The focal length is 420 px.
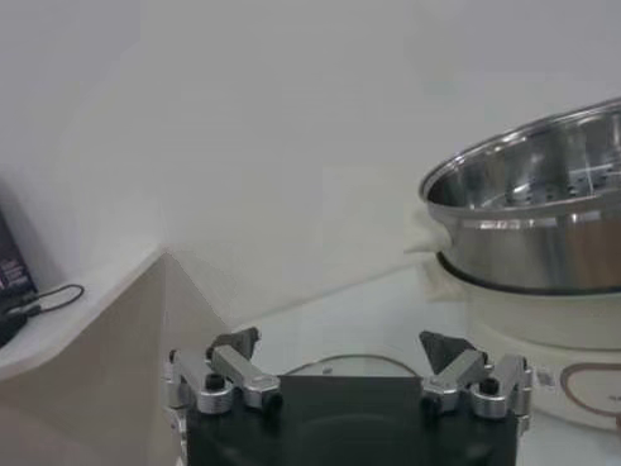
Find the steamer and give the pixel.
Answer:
[588,190]

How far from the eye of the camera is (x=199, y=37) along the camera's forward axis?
0.689 m

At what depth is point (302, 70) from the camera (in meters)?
0.691

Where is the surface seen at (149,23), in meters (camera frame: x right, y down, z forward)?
(-0.263, -0.343, 0.688)

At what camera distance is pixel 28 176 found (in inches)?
30.56

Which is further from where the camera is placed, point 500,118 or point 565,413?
point 500,118

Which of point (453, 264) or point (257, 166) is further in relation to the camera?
point (257, 166)

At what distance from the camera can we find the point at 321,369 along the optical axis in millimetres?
600

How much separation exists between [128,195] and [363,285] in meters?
0.465

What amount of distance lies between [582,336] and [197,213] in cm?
63.5

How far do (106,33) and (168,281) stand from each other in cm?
44.8

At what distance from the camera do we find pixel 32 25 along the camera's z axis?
2.299ft

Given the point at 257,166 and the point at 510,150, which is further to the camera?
the point at 257,166

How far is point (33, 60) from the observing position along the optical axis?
0.716 metres

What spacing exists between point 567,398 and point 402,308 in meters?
0.318

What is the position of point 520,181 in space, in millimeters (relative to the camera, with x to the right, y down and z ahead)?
(255, -62, 494)

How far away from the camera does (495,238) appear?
0.319 m

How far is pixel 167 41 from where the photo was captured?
2.277ft
